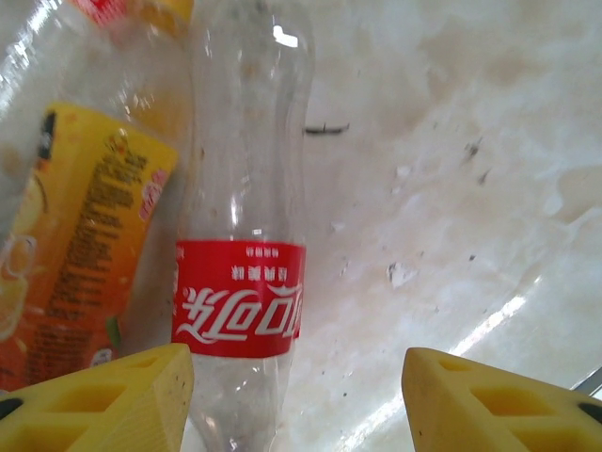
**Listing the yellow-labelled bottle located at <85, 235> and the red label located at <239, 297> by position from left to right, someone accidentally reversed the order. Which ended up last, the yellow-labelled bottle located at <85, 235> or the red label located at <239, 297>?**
The yellow-labelled bottle.

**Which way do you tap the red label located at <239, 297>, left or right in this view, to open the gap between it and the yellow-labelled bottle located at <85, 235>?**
Right.

